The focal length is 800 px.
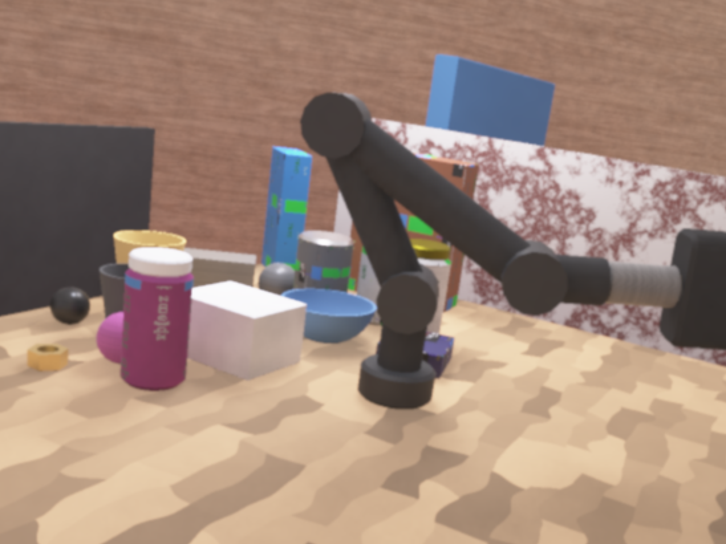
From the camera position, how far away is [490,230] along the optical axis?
751 mm

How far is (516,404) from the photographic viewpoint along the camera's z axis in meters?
0.867

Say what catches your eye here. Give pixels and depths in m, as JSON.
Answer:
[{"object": "ball", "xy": [69, 305], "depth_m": 0.920}, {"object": "box", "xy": [244, 329], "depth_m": 0.832}, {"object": "bowl", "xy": [332, 324], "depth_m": 0.954}]

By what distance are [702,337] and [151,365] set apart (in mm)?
527

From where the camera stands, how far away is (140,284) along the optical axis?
75.5 centimetres

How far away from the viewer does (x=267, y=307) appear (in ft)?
2.841

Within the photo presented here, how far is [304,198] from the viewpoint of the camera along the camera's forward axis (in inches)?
49.83

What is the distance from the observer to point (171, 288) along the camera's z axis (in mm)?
759

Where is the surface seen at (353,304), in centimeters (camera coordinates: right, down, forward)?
(-1.2, 4.3, 105.1)

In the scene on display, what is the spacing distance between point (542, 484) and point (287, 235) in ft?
2.275

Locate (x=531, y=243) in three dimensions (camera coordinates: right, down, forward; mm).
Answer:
(163, -28, 772)

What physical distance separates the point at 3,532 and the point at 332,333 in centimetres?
48.6

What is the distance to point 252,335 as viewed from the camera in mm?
827

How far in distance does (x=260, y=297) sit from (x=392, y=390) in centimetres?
19.3

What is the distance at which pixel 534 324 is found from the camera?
1207mm
